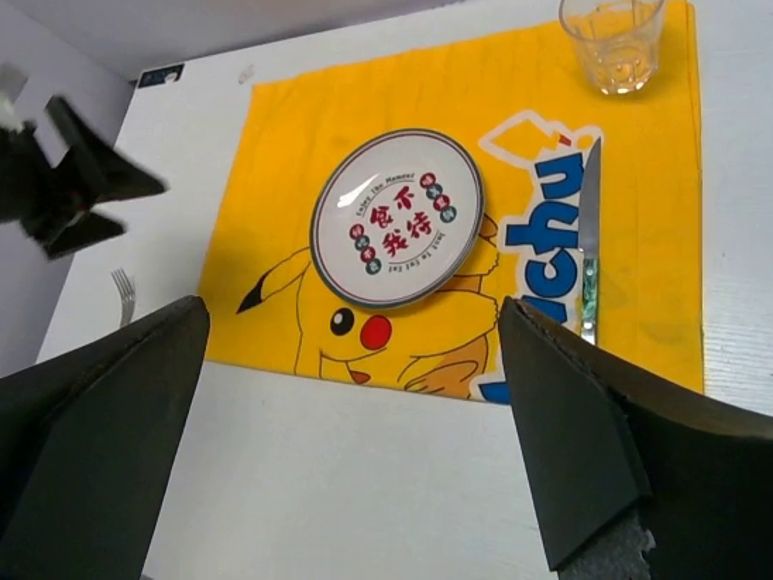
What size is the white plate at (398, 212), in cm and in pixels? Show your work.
Actual size ≈ 19.6 cm
Opposite edges: (339, 293), (456, 143)
Size in pixels = √((456 − 339)² + (293 − 143)²) = 190 px
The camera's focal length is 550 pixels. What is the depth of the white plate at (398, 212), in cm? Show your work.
Distance from the camera = focal length × actual size ÷ size in pixels = 550 × 19.6 ÷ 190 = 56.7 cm
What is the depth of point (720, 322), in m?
0.41
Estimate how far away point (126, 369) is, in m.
0.10
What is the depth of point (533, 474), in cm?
12.1
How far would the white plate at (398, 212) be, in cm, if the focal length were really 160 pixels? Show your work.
Distance from the camera = focal length × actual size ÷ size in pixels = 160 × 19.6 ÷ 190 = 16.5 cm
